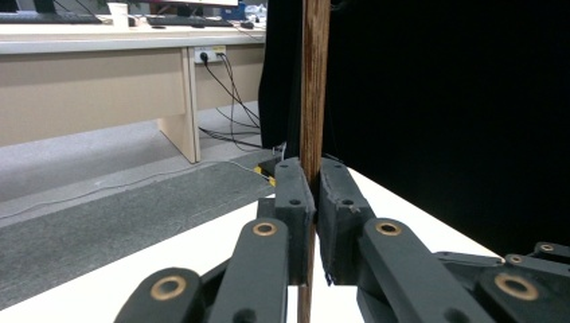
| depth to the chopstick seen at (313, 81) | 0.09 metres |
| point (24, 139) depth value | 1.19 metres |
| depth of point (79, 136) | 1.97 metres |
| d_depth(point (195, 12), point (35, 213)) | 0.48 metres |
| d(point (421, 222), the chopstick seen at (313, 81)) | 0.45 metres |
